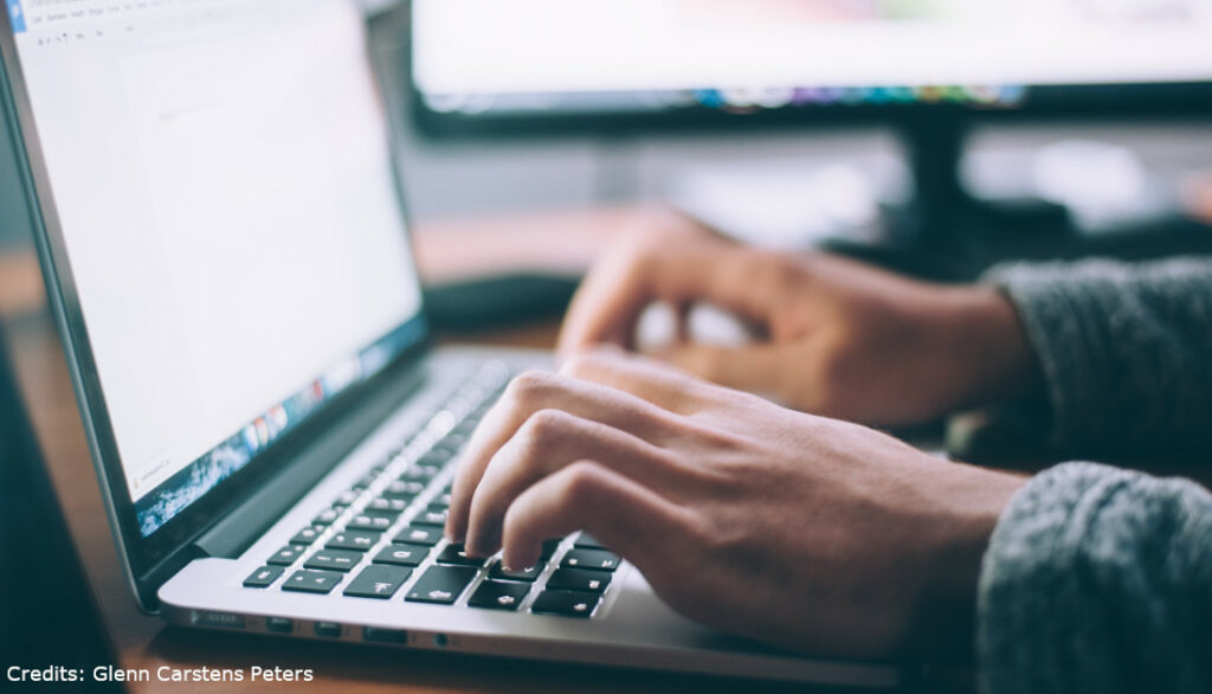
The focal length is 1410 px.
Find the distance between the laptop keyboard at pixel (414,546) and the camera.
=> Around 42.6 centimeters
